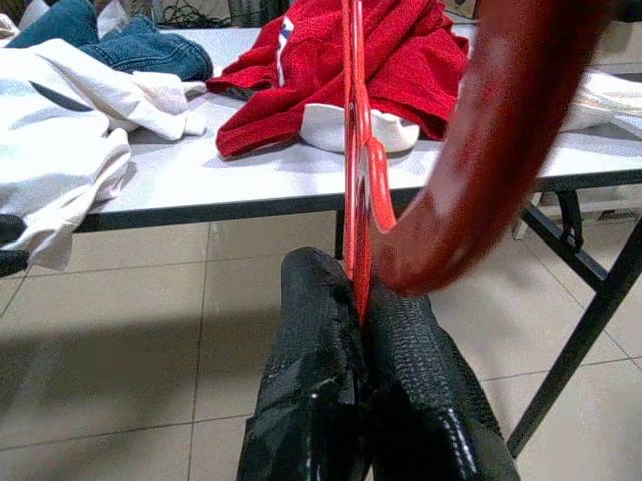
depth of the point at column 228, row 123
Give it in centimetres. 34.5 centimetres
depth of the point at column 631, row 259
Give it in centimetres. 53.9 centimetres
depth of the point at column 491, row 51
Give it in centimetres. 4.2 centimetres
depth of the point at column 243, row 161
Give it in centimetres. 35.3 centimetres
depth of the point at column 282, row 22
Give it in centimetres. 51.0 centimetres
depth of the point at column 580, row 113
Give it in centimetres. 39.8 centimetres
